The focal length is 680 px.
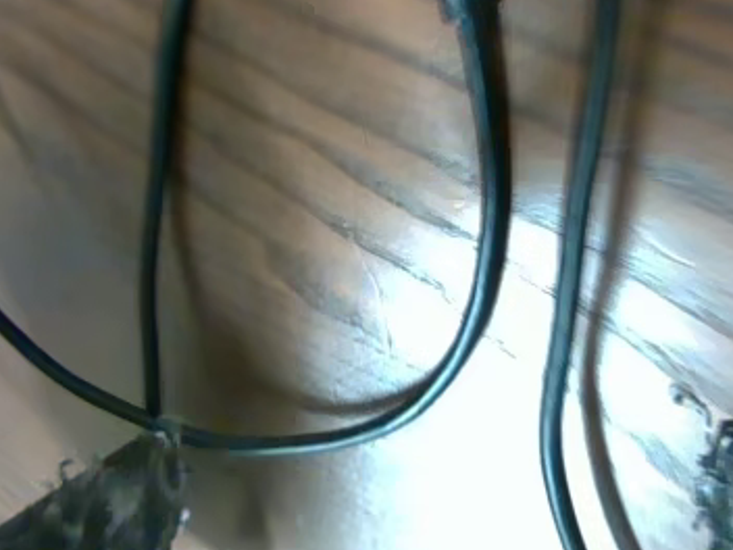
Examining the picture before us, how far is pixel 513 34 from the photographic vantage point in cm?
11.0

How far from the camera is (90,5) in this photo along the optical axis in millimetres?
156

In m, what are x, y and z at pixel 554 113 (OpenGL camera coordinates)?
(0.032, 0.027, -0.112)

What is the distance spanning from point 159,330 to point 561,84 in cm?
13.1

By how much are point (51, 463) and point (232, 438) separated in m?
0.104

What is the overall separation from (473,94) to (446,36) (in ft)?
0.036

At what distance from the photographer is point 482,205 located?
12.6 cm

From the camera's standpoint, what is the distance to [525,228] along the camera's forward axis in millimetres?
124

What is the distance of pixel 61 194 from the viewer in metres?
0.191

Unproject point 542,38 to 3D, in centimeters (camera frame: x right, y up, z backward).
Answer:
(2.9, 3.9, -10.8)

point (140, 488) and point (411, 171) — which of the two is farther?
point (411, 171)

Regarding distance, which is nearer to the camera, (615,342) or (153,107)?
(615,342)

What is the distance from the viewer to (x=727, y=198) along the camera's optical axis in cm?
10.3

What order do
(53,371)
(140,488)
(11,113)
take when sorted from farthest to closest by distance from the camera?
(53,371)
(11,113)
(140,488)

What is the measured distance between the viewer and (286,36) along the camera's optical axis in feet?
0.436

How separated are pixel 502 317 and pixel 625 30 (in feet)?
0.193

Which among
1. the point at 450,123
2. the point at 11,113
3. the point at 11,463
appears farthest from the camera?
the point at 11,463

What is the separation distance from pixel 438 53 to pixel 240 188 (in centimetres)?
5.9

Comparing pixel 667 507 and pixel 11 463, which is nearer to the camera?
pixel 667 507

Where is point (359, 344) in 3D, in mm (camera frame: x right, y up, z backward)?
(-1, -16, -157)

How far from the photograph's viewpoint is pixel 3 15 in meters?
0.172

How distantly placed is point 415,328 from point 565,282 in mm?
36

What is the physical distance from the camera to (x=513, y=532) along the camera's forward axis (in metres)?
0.157
